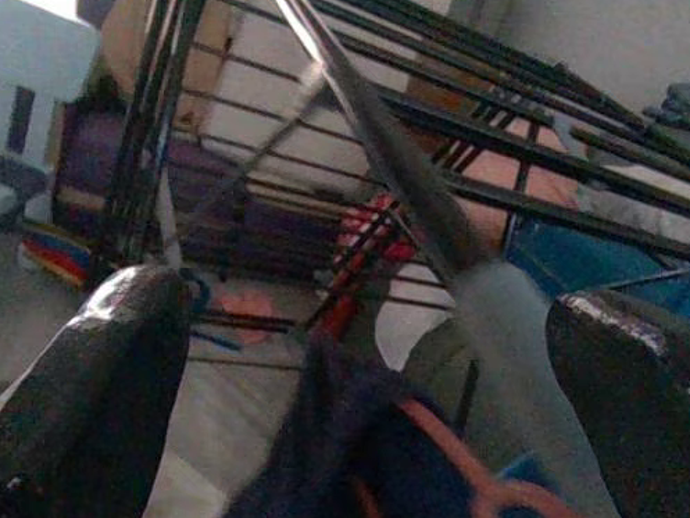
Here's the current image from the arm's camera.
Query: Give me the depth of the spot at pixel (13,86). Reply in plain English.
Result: Its depth is about 111.6 cm.
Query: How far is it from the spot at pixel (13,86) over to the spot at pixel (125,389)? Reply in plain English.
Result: Approximately 127.5 cm.
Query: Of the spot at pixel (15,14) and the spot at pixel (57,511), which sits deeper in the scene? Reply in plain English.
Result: The spot at pixel (15,14) is further away.
